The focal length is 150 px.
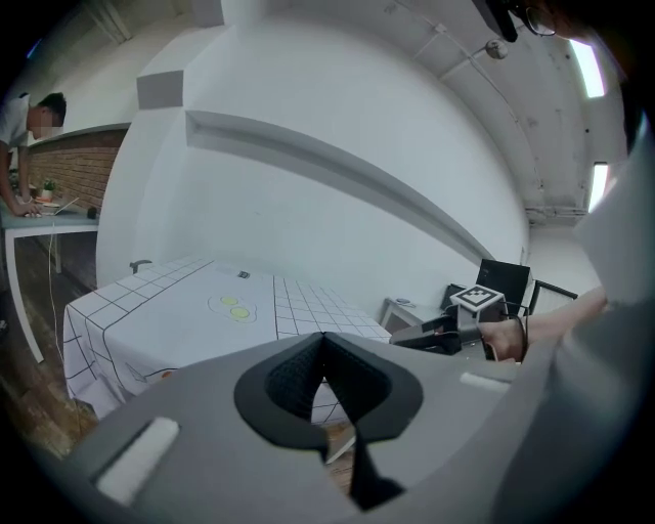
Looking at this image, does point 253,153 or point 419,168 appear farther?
point 419,168

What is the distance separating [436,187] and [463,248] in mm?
714

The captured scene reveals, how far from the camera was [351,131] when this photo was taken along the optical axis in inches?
24.31

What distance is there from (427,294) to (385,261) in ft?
1.722

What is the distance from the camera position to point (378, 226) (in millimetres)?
868

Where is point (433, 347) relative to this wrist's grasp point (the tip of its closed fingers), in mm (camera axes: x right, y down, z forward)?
(146, 75, 72)

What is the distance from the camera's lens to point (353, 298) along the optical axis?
91.3 centimetres

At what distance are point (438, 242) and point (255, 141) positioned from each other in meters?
1.349

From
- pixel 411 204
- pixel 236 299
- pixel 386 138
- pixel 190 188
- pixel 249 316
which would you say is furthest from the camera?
pixel 411 204

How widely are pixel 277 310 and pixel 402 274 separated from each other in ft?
2.834

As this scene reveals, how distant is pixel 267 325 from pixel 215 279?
27.8cm

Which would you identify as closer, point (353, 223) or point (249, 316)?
point (249, 316)

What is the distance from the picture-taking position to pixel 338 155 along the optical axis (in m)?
0.667

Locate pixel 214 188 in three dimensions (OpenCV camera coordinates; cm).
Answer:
(-55.9, -35.1, 61.7)

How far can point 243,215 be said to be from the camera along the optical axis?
2.228 feet

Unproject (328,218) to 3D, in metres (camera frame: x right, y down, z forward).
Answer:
(-0.001, -0.218, 0.788)

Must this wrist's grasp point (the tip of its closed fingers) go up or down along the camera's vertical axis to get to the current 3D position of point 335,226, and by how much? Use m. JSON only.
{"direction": "up", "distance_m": 0.231}

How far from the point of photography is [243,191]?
65.8 centimetres

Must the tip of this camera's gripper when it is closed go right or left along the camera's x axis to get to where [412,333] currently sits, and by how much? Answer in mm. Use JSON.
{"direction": "right", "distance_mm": 126}

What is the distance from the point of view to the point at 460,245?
1102 millimetres

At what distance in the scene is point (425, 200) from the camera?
0.802 m

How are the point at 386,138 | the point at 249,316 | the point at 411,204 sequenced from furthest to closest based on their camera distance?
the point at 411,204 → the point at 386,138 → the point at 249,316

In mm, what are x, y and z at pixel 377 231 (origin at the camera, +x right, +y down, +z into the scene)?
(287, -166, 873)

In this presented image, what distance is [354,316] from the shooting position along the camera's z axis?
526 millimetres

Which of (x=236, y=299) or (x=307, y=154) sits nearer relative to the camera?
(x=236, y=299)

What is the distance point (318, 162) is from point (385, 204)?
446 millimetres

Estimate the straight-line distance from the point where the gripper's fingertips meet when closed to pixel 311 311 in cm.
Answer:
37.5
